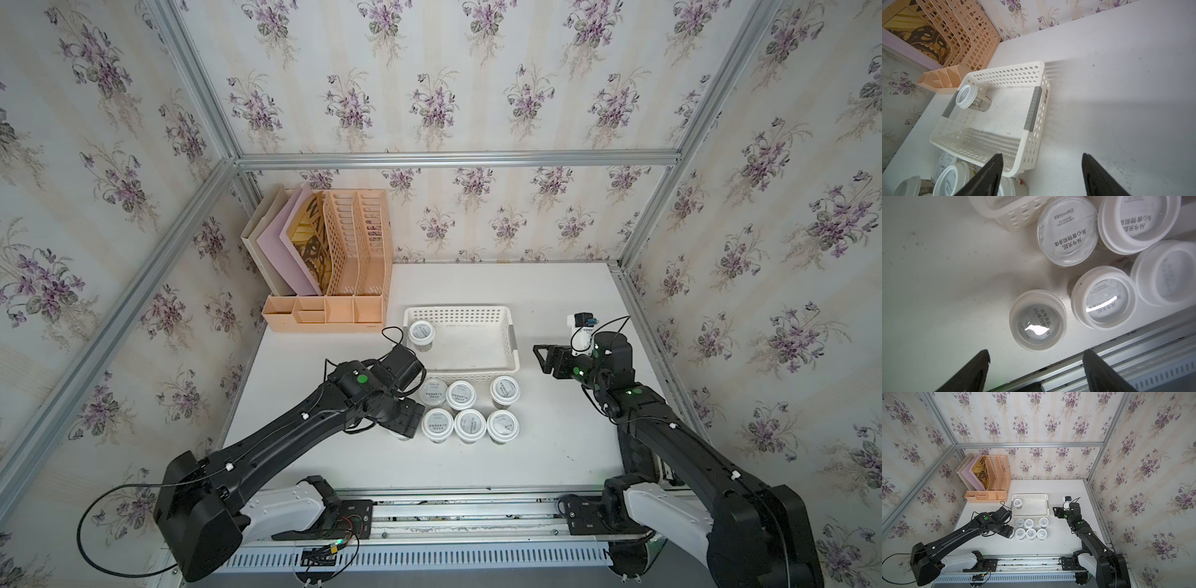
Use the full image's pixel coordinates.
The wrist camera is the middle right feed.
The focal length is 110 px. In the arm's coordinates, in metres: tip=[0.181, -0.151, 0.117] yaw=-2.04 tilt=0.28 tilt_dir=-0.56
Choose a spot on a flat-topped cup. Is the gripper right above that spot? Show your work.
Flat-topped cup: at (1067, 234)
Where the gripper would land: (1036, 332)
Offset right in the picture ≈ 0.037 m
Offset up in the picture ≈ 0.106 m
Picture right, in the arm's axes = (cos(yaw), sin(yaw)) = (cos(-2.04), sin(-2.04)) = (-0.452, -0.892)
Picture up, in the arm's axes = (-sin(yaw), cos(yaw)) = (0.892, -0.452)
Move = offset right × picture right + offset up × picture up = 0.037 × (-0.452, -0.892) + 0.106 × (0.892, -0.452) = (0.078, -0.081) m
Target = tip + move = (0.181, -0.151) + (0.078, -0.081) = (0.259, -0.232) m
Length of the move = √(0.078² + (-0.081)²) = 0.112 m
Lined up (within 0.02 m)? 0.112 ≥ 0.02, so no
